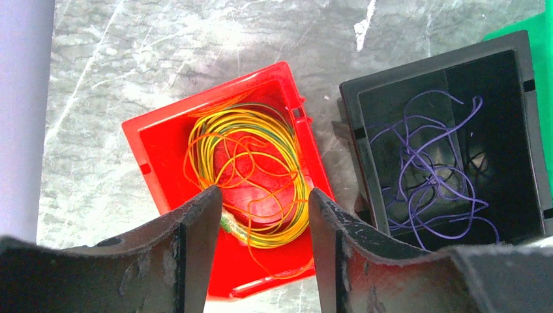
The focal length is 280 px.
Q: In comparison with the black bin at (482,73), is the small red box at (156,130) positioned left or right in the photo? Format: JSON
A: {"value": "left"}
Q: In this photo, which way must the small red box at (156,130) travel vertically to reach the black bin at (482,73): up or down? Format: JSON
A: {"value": "up"}
